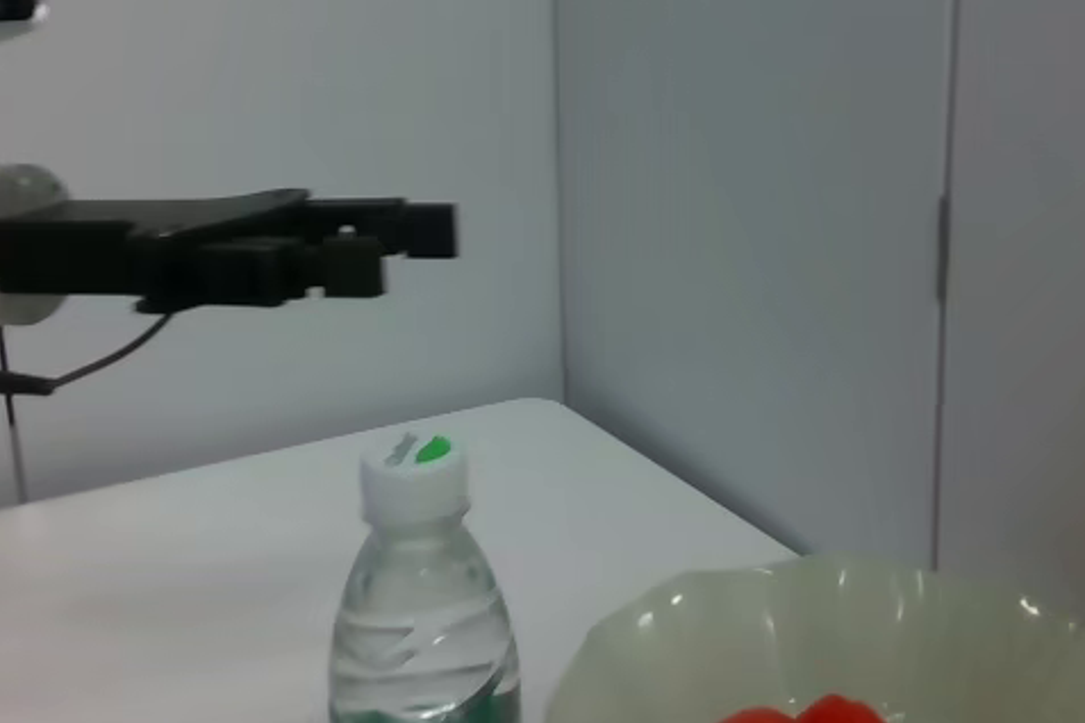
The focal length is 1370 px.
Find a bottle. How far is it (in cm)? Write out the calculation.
Position in the image: (426, 635)
Edges: (340, 600), (503, 600)
Size in the image = 503 − 340 = 163 px
Actual size ≈ 5.0 cm
Distance from the camera = focal length × actual size / size in the image = 1370 × 5.0 / 163 = 42.0 cm
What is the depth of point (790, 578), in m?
0.593
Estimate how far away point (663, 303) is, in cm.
83.5
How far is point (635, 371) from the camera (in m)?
0.878
